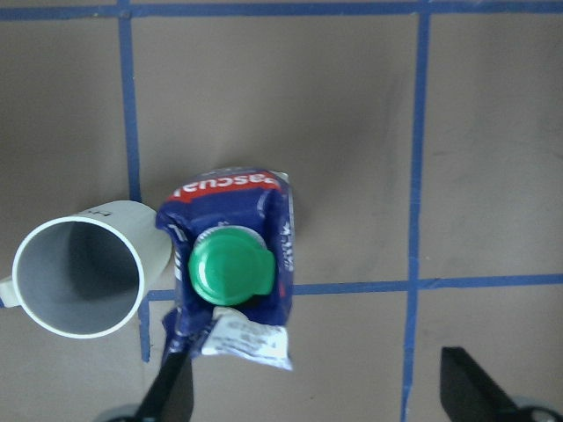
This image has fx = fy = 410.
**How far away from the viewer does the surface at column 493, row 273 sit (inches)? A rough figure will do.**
~15 in

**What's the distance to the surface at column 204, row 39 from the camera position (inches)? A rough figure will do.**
~13 in

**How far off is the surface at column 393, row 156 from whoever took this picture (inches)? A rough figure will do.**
~14 in

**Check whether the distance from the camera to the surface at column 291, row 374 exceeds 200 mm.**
yes

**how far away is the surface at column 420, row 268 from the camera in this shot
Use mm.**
~373 mm

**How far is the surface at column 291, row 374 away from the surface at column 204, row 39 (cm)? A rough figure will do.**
~31 cm

